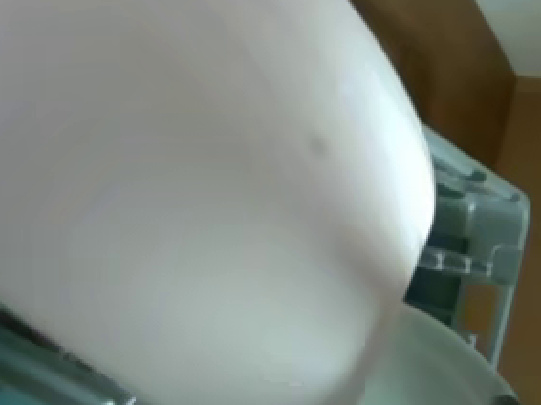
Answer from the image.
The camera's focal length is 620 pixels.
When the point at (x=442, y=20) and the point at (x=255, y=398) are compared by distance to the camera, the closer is the point at (x=255, y=398).
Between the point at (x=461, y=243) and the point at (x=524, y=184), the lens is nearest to the point at (x=461, y=243).
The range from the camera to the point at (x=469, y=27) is 0.554 metres.
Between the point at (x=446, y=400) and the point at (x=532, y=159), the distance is 0.531 metres.
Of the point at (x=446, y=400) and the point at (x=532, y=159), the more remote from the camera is the point at (x=532, y=159).
